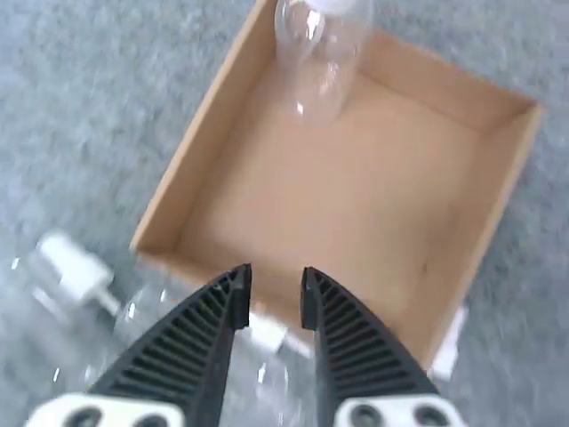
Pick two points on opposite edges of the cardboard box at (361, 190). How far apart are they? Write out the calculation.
Actual size ~ 16.0 cm
Edges: (196, 114), (486, 248)
Size in the image = sqrt((486 - 196)**2 + (248 - 114)**2) = 319 px
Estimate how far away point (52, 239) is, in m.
0.24
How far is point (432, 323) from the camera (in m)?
0.21
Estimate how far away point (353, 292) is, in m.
0.25
